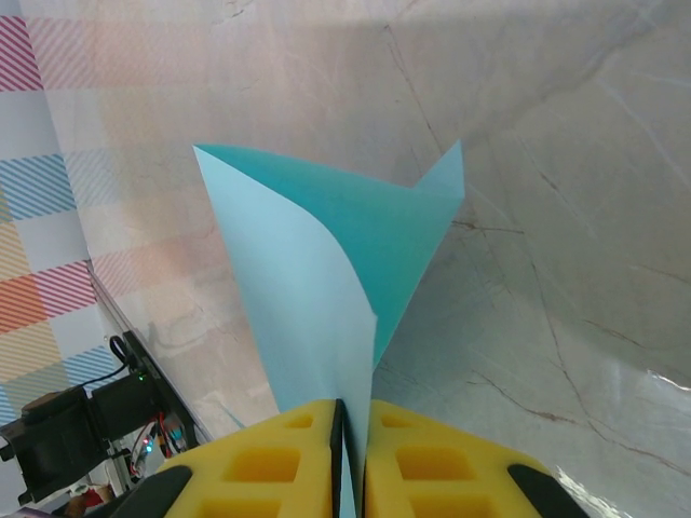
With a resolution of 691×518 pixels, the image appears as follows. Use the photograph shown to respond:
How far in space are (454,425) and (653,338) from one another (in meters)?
0.07

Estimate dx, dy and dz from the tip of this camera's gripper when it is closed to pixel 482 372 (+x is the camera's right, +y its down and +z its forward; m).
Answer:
(0.040, -0.002, 0.030)

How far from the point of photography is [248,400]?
0.929ft

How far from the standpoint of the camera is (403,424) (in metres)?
0.08

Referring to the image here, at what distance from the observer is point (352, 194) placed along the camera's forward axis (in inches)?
3.85

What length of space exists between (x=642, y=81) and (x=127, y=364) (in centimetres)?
59.8

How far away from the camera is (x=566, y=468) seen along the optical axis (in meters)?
0.11

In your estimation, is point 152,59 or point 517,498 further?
point 152,59

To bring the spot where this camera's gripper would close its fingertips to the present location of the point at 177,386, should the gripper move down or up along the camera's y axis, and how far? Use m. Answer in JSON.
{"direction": "down", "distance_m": 0.096}

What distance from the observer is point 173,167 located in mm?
265

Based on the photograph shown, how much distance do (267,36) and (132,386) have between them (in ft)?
1.44

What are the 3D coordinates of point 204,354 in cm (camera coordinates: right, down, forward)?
(-10.6, 7.3, 32.9)

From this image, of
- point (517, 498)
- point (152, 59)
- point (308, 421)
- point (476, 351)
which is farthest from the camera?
point (152, 59)

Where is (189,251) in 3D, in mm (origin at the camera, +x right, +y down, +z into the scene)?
(-102, -6, 287)

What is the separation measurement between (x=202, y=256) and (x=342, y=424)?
0.21 m

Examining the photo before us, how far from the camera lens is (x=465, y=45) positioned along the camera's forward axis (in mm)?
98

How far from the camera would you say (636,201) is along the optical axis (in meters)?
0.08

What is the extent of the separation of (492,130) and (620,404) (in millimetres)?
69

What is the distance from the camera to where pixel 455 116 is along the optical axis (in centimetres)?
10.5

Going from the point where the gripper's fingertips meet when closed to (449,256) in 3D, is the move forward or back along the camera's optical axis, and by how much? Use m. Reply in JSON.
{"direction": "forward", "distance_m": 0.027}

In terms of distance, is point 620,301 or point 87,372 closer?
point 620,301

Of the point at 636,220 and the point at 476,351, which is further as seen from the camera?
the point at 476,351

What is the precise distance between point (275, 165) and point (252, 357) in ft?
0.60

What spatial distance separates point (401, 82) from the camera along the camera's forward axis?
0.12 m

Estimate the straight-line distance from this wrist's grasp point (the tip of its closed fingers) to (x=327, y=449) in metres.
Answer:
0.03

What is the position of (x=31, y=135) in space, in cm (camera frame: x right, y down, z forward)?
(-43.7, -17.7, 59.5)

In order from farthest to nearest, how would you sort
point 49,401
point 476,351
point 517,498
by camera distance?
1. point 49,401
2. point 476,351
3. point 517,498
